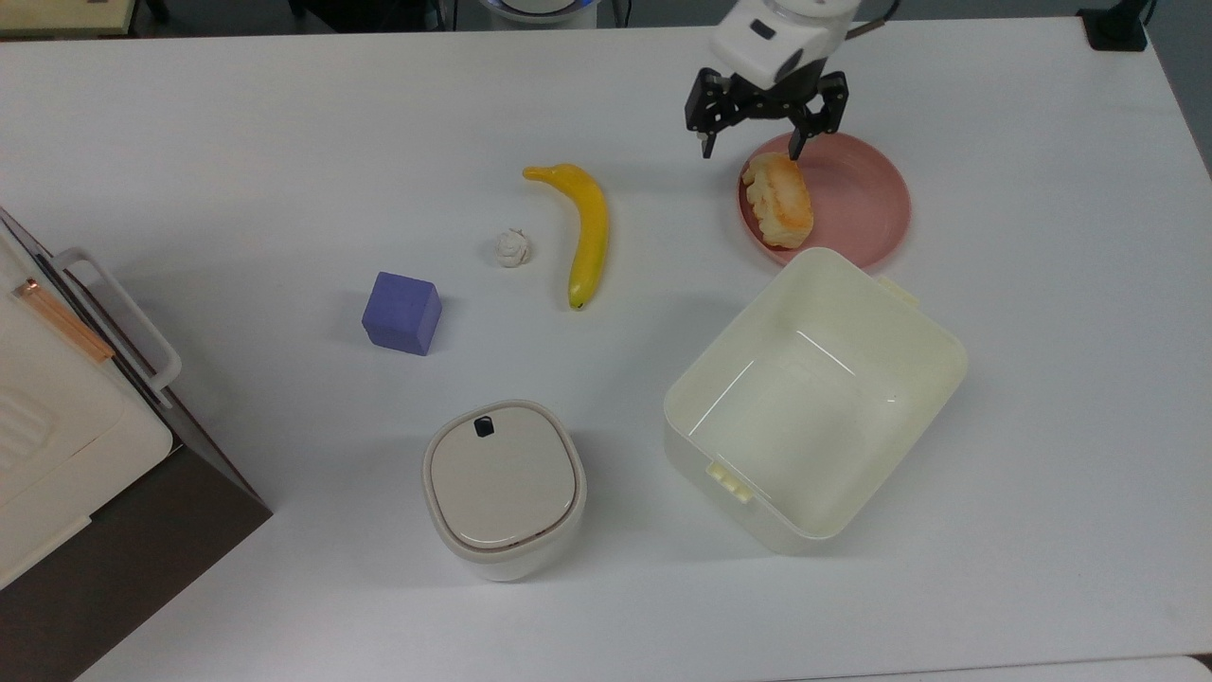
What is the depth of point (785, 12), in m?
0.684
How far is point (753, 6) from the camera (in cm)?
69.3
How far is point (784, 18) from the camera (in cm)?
68.5
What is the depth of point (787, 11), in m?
0.682
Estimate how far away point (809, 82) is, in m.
0.758
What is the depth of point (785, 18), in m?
0.685
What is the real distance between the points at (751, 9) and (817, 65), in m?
0.088
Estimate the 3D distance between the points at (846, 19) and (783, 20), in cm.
5.4
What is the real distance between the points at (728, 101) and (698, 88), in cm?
3.8
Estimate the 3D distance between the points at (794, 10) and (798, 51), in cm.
3.1
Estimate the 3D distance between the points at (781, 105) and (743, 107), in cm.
3.6
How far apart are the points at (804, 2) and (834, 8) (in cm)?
2.6
